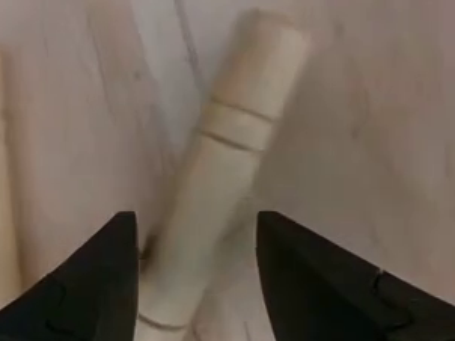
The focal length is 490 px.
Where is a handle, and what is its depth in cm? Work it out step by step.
Location: (271, 50)
Endpoints: (170, 202), (226, 224)
Size in pixels = √((226 - 170)² + (224 - 202)²) = 60 px
Physical size ≈ 1.4 cm
Distance from the camera = focal length · physical size / size in pixels = 490 · 1.4 / 60 = 11.4 cm
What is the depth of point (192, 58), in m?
0.117
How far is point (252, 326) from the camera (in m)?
0.121
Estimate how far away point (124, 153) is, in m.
0.123
